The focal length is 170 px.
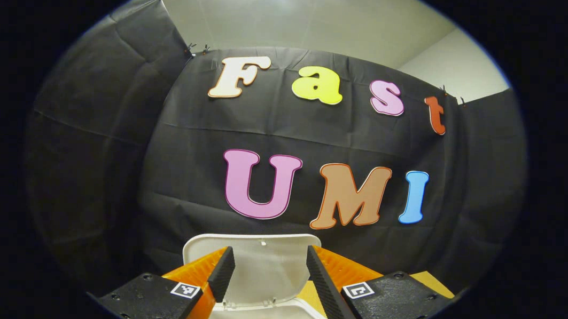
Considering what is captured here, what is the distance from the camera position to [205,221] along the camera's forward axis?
586 millimetres

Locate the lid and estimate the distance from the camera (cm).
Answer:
[263,263], 16.7 cm

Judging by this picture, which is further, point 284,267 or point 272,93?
point 272,93

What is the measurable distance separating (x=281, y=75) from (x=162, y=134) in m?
0.621

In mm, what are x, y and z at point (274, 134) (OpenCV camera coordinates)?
(-33, -108, 629)

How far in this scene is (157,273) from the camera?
53.8cm

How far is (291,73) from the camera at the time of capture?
68.7cm

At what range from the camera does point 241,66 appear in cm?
69.5

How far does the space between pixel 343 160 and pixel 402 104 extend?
1.606 ft

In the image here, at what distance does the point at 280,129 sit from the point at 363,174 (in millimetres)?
378

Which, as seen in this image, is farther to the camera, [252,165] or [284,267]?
[252,165]

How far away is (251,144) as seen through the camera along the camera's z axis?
2.043 ft

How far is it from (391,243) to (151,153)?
1218 millimetres

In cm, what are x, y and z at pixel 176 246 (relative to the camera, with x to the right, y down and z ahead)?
(-50.2, 46.3, 57.3)

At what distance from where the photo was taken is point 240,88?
0.667 metres

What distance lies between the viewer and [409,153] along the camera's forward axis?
24.29 inches

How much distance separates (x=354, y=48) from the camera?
28.30 inches
